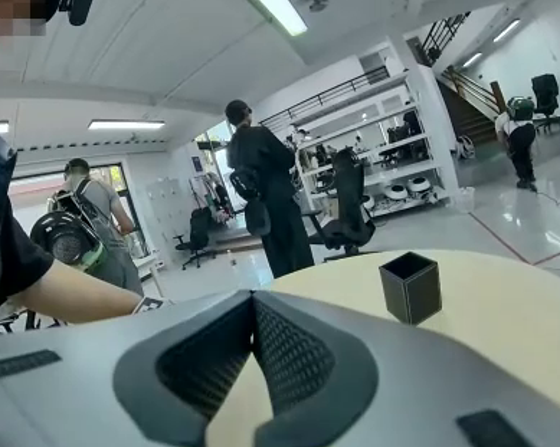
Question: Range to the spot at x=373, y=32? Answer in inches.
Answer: About 97.0 in from the camera.

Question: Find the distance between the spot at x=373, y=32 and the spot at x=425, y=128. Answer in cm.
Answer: Close to 168.5 cm.

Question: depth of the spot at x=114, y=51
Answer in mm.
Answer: 1326 mm.

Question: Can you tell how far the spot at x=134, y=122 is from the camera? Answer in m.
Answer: Somewhere near 2.337 m.

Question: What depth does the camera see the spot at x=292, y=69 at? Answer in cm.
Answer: I'd say 309.6 cm.

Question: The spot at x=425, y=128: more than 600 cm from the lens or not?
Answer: no

